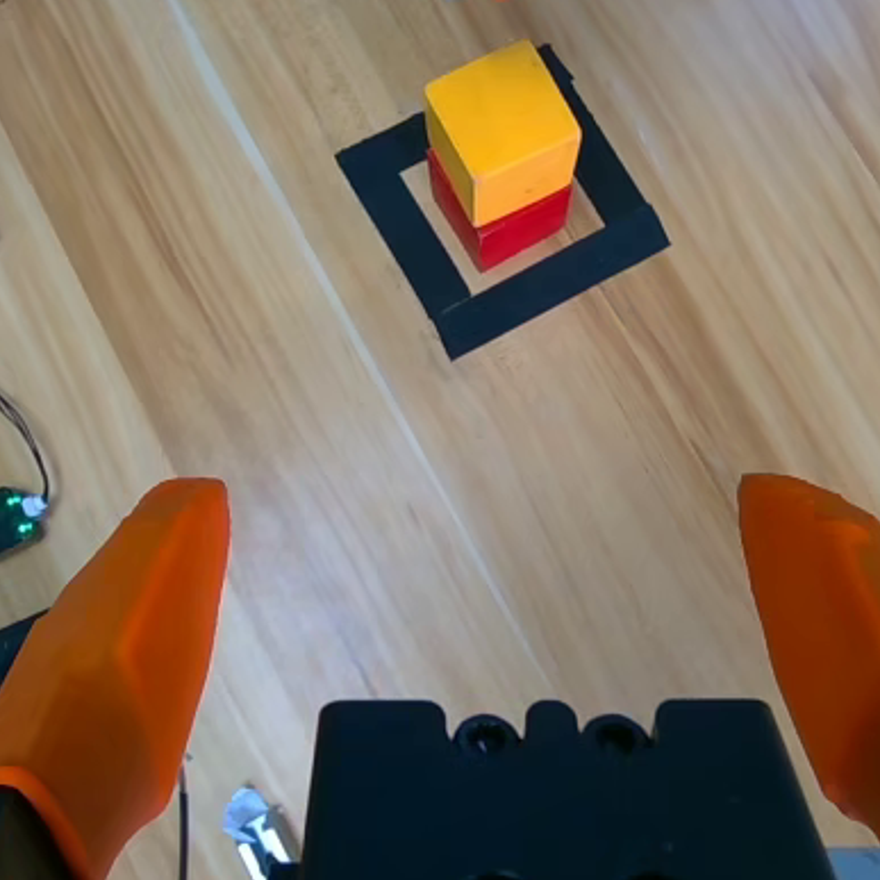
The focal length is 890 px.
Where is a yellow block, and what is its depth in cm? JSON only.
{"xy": [503, 126], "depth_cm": 29.5}
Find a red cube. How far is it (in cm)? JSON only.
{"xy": [492, 244], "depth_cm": 34.4}
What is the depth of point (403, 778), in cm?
7.6
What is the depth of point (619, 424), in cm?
35.6
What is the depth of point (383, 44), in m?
0.379
